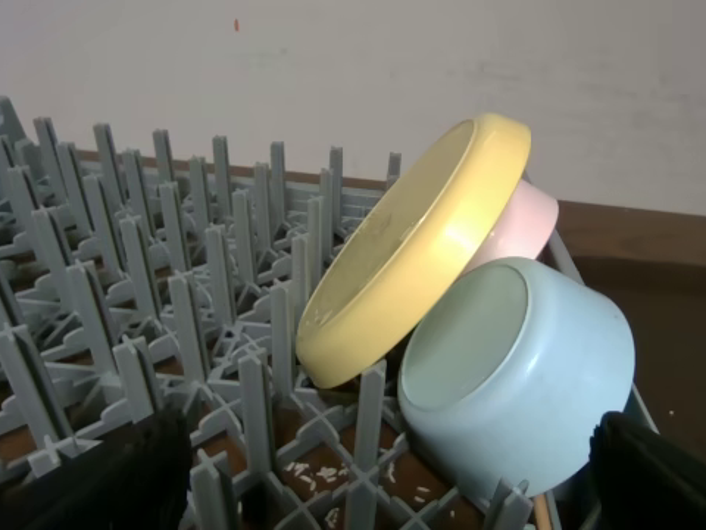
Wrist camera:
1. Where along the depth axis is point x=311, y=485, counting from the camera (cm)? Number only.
25.8
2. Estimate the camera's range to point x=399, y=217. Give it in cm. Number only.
24.4
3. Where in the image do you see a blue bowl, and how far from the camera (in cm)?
x=516, y=374, 18.5 cm
